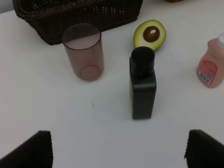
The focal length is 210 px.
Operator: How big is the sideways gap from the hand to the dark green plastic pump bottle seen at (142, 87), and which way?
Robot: right: 3.6 centimetres
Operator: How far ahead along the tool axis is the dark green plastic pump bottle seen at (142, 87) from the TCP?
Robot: 16.1 centimetres
